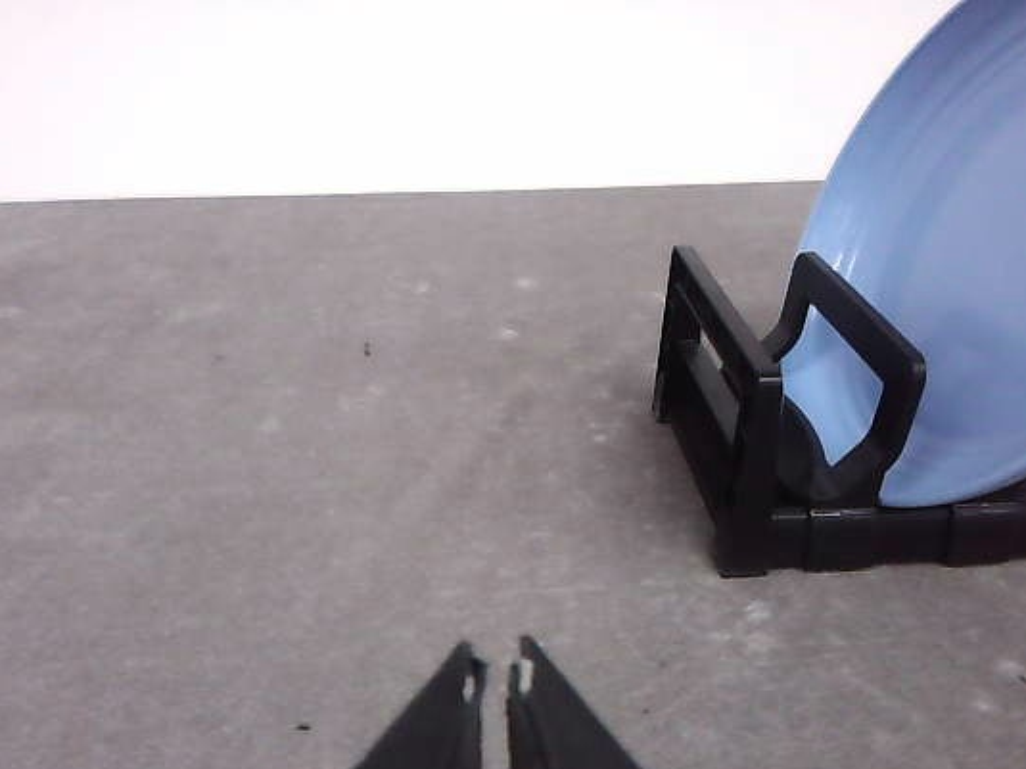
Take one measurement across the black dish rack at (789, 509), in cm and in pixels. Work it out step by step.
True size: about 9.4 cm
Opposite edges: (868, 303), (868, 566)
Size in pixels = 566 - 303 = 263 px
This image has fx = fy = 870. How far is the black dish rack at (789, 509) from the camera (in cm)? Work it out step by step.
Depth = focal length * true size / size in pixels = 870 * 9.4 / 263 = 31.1 cm
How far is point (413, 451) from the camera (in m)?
0.382
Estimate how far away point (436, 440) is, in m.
0.390
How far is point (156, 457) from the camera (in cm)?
37.9
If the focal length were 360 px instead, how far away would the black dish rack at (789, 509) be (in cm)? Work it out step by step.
Depth = focal length * true size / size in pixels = 360 * 9.4 / 263 = 12.9 cm
